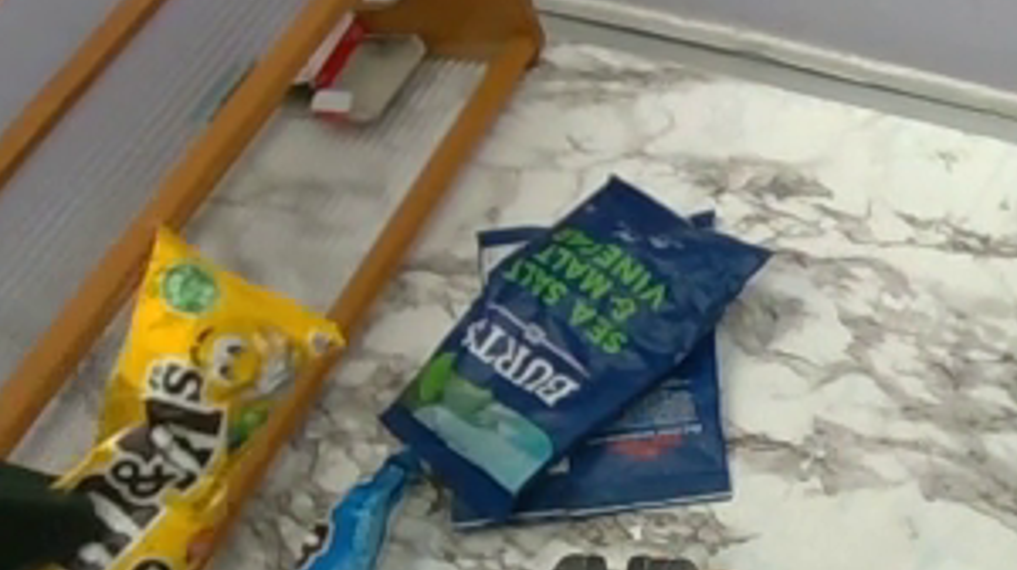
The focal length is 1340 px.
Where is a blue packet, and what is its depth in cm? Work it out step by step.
Pixel: (611, 296)
Edges: (433, 470), (683, 220)
Size in the image = √((683 − 433)² + (470 − 220)²) = 354 px
Physical size ≈ 18.2 cm
Depth = focal length × physical size ÷ size in the image = 1340 × 18.2 ÷ 354 = 68.9 cm
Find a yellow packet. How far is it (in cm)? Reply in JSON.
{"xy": [211, 357], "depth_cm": 37.3}
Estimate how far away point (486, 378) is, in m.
0.667
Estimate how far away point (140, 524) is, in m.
0.378
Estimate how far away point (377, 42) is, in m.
0.889
